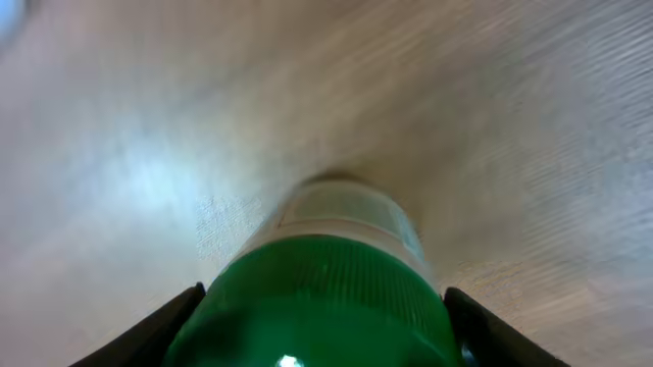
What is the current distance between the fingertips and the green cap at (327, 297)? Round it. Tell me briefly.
Distance from the claw tips to the green cap at (327, 297) is estimated at 3 centimeters.

